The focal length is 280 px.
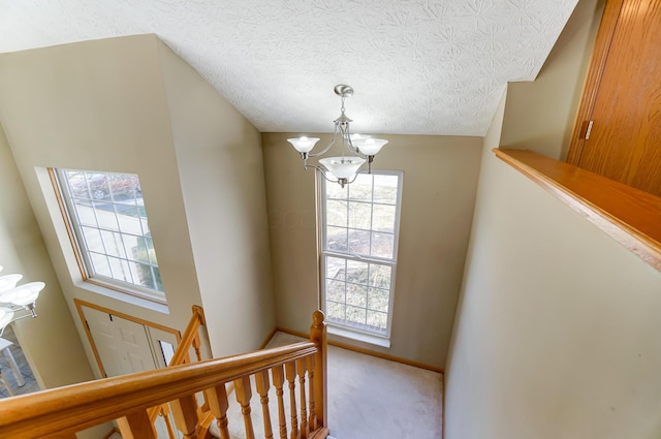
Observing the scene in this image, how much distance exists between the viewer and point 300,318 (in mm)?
3469

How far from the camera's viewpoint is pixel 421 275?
2795 mm

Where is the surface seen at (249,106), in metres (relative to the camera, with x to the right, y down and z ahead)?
(-0.70, -0.97, 2.42)

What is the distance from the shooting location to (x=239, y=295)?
2.83 m

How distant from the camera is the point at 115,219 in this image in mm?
2566

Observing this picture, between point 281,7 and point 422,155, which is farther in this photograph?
point 422,155

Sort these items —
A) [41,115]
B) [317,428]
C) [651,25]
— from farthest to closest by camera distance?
[41,115]
[317,428]
[651,25]

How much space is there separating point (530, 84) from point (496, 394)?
161cm

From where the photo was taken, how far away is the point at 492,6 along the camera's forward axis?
4.04ft

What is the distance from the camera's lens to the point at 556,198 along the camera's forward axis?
81 centimetres

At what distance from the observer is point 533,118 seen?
1610 millimetres

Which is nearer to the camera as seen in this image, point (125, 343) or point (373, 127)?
point (373, 127)

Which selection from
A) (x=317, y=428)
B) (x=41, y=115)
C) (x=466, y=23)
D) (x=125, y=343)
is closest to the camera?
(x=466, y=23)

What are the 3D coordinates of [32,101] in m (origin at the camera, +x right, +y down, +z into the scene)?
(-2.32, -0.92, 2.19)

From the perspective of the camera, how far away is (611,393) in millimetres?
475

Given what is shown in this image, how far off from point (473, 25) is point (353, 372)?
10.3 feet

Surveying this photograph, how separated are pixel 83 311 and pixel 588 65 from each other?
447 cm

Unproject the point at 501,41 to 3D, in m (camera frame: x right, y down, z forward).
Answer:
(0.84, -0.88, 1.38)

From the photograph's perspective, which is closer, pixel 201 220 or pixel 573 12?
pixel 573 12

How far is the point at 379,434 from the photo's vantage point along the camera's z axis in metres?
2.49

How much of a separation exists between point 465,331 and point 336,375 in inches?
63.3

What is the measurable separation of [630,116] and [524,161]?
401mm

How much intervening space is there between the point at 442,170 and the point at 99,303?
3.52 metres
